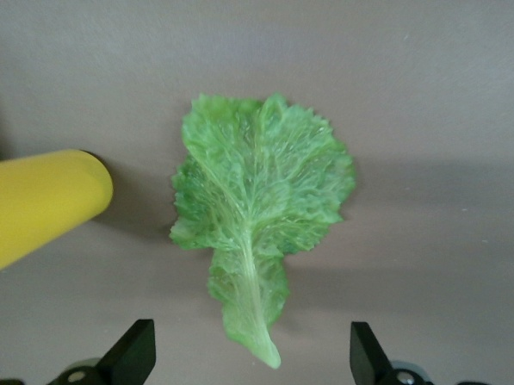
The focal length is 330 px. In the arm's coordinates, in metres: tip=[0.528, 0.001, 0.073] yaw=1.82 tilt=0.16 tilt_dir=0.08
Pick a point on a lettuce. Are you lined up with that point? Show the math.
Lettuce: pixel (263, 183)
Going straight down, the gripper lands at: (262, 272)
Error right in the image ≈ 0.001 m
Error up in the image ≈ 0.062 m
Image right, in the arm's axes = (cos(yaw), sin(yaw)) = (cos(1.82), sin(1.82)) = (-0.247, 0.969)
Image up, in the arm's axes = (-sin(yaw), cos(yaw)) = (-0.969, -0.247)
Move = error right · image right + error up · image up = 0.001 · (-0.247, 0.969) + 0.062 · (-0.969, -0.247) = (-0.060, -0.014) m
Goal = tip + move = (0.528, 0.001) + (-0.060, -0.014) = (0.468, -0.013) m
Length of the move = √((-0.060)² + (-0.014)²) = 0.062 m
Lined up (within 0.02 m)? 0.062 ≥ 0.02, so no
